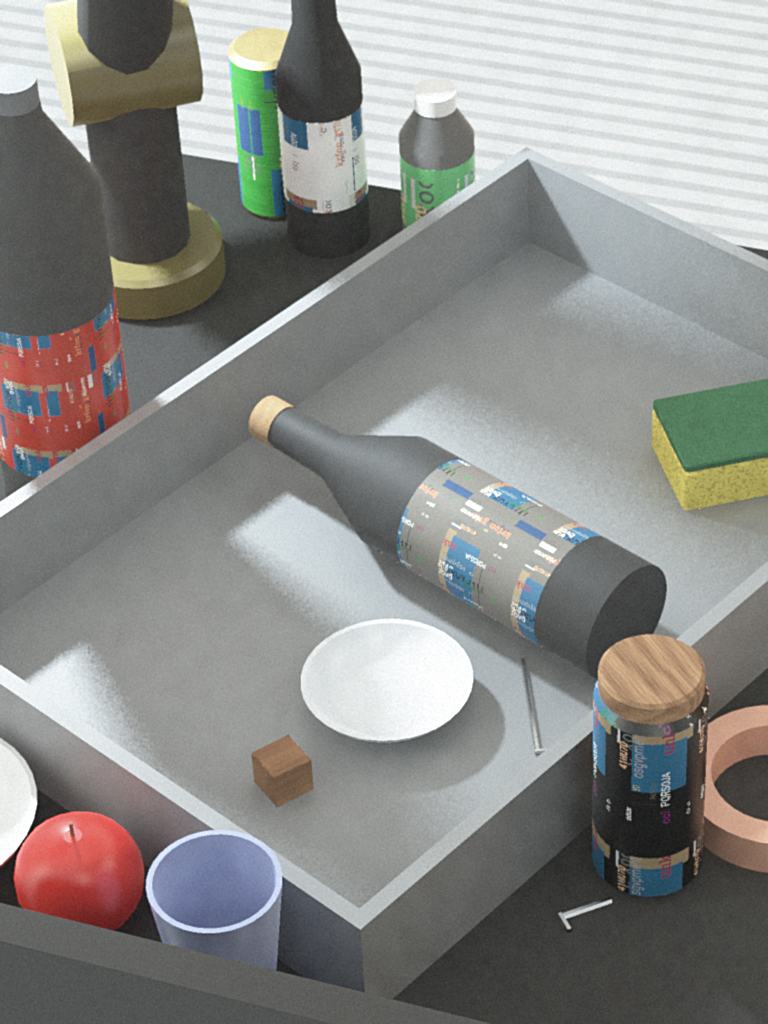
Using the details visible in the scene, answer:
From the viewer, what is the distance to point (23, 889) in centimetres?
157.5

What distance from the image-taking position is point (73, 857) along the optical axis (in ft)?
5.134

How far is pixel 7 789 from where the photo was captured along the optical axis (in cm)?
166.6

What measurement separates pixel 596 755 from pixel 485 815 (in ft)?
0.223

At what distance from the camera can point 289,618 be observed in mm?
1788

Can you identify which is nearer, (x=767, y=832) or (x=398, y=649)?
(x=767, y=832)

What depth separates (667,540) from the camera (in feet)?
5.993

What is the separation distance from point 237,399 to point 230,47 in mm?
297

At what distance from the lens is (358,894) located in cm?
161.6

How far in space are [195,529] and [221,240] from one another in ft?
0.905

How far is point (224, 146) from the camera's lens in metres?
3.645

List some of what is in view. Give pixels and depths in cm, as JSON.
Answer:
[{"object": "jar", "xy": [649, 765], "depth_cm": 153.3}, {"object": "hex key", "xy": [530, 708], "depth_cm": 171.6}]

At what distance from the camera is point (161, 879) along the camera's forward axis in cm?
152.3

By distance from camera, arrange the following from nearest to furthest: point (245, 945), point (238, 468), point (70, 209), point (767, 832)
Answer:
point (245, 945), point (767, 832), point (70, 209), point (238, 468)

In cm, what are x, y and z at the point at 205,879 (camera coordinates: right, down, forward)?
(-9.5, 19.6, 154.7)

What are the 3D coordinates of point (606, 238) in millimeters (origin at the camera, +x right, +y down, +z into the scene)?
(154, -190, 2011)

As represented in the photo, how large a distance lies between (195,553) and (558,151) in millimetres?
1862

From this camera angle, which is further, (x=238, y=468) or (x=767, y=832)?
(x=238, y=468)
